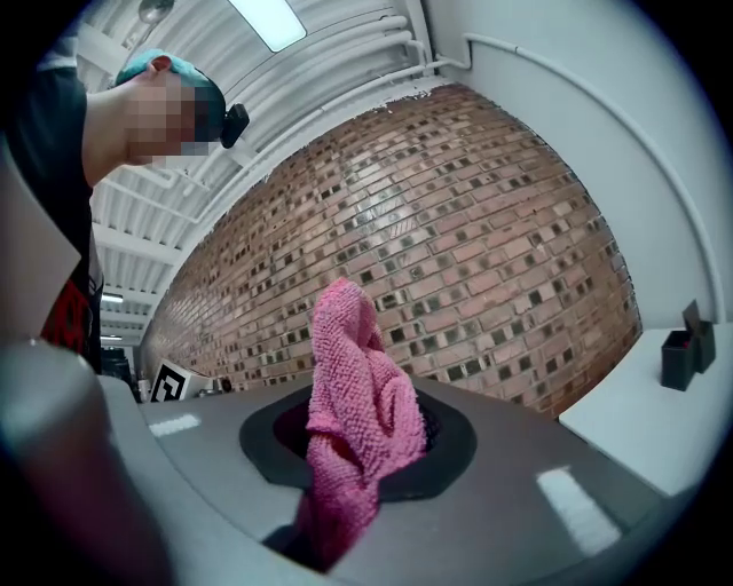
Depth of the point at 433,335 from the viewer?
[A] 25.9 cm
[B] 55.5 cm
[B] 55.5 cm
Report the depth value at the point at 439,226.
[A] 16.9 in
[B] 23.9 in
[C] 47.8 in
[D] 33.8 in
[B] 23.9 in
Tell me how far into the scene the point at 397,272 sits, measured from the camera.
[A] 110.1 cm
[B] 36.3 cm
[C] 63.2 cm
[C] 63.2 cm
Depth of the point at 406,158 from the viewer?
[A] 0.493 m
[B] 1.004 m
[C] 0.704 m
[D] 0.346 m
[C] 0.704 m
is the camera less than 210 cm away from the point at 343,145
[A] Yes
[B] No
[A] Yes
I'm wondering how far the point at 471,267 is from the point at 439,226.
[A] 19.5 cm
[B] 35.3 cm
[A] 19.5 cm
